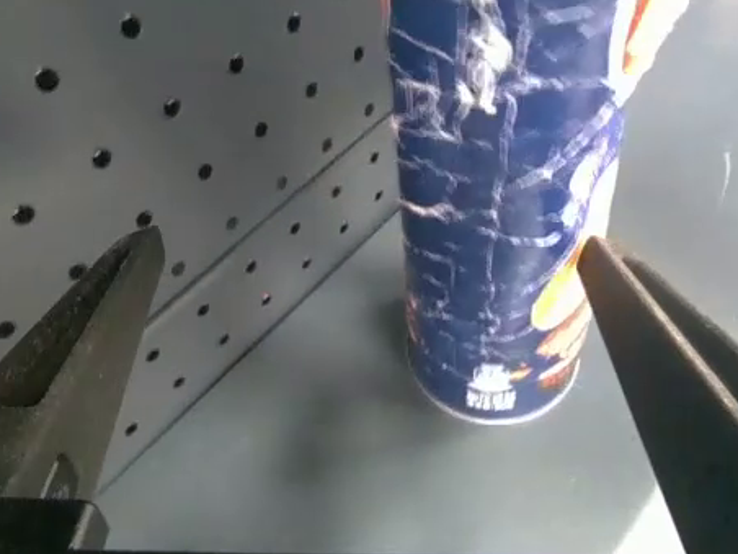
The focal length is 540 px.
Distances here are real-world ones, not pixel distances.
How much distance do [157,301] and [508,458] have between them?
0.454 feet

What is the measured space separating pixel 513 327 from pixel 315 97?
10.5cm

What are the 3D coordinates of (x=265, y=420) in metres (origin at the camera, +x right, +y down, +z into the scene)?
(-0.043, 0.060, 0.220)

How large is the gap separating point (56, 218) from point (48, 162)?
16 millimetres

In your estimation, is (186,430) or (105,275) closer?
(105,275)

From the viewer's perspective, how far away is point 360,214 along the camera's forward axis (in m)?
0.252

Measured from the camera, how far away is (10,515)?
0.062 m

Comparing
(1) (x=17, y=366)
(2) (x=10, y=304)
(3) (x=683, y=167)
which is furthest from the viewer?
(3) (x=683, y=167)

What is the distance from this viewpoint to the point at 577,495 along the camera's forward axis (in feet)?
0.631

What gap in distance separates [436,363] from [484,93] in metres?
0.094

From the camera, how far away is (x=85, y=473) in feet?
0.281

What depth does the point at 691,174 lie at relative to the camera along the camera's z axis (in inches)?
11.14

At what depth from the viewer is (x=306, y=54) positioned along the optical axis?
182 mm

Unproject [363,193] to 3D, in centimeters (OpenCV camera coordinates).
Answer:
(-0.3, -3.7, 24.6)

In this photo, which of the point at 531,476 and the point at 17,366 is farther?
the point at 531,476

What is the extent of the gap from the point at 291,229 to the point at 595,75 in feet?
0.454

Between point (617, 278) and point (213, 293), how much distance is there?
14.0cm

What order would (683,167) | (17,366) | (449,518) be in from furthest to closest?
(683,167), (449,518), (17,366)

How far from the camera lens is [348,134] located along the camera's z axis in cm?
21.7

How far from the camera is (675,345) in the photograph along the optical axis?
9.3cm

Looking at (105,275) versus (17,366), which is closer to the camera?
(17,366)

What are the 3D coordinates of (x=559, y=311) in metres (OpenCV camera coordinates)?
(0.052, 0.010, 0.154)

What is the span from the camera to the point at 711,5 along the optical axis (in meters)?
0.382
